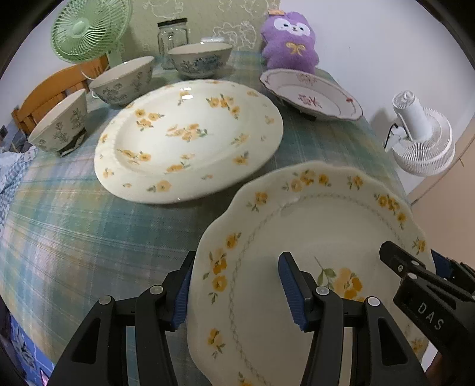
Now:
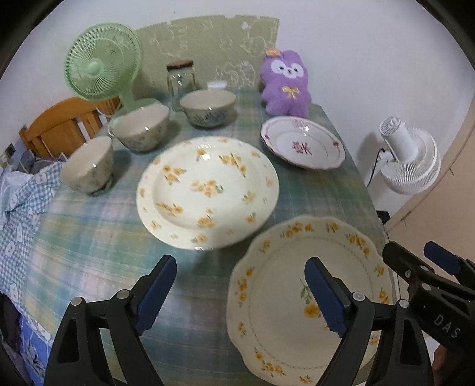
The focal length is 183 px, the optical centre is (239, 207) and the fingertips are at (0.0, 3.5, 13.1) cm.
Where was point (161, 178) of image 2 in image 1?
[131, 123]
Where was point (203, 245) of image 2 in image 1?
[165, 196]
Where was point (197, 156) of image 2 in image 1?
[180, 99]
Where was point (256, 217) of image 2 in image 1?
[248, 157]
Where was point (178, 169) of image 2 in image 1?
[154, 114]
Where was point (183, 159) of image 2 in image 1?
[161, 104]
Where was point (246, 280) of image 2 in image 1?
[226, 255]
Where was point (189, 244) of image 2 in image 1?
[143, 194]
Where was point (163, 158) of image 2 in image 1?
[138, 102]
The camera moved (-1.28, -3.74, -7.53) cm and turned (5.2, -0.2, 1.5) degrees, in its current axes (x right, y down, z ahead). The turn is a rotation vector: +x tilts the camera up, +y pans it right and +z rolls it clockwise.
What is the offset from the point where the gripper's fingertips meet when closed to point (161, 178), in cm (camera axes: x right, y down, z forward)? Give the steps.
Same point in image 1: (131, 123)
Lens distortion: too large to triangulate
Depth by eye ≈ 26.1 cm
Right of the camera ≈ -12.1 cm
Down from the camera ≈ -4.4 cm
Offset = (right, down, depth) − fingertips = (-12.1, -4.4, 26.1) − (0.0, 3.5, 13.1) = (-12.1, -7.9, 13.0) cm
Is that point where the fingertips would close? no
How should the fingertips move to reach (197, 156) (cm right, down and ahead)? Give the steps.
Same point in image 1: (180, 99)
Lens distortion: too large to triangulate
Depth by eye ≈ 29.5 cm
Right of the camera ≈ -7.1 cm
Down from the camera ≈ -8.6 cm
Offset = (right, down, depth) − fingertips = (-7.1, -8.6, 29.5) − (0.0, 3.5, 13.1) = (-7.1, -12.1, 16.4) cm
Is that point where the fingertips would close? no
